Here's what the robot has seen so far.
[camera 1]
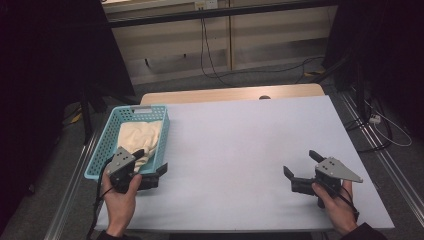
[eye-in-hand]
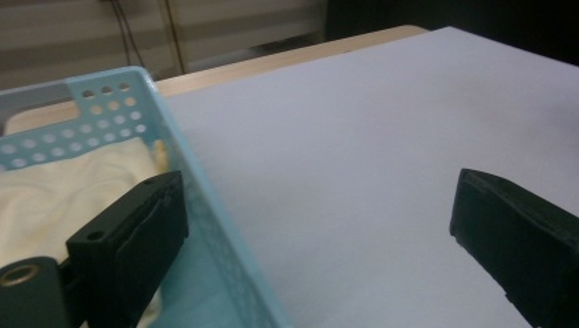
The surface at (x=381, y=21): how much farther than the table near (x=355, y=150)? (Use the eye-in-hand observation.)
111.8 centimeters

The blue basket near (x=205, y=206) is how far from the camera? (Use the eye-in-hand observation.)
16.9 centimeters

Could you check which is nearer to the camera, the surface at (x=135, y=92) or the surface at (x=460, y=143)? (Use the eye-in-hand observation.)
The surface at (x=135, y=92)

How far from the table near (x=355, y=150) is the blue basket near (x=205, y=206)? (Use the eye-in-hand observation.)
19.9 centimeters

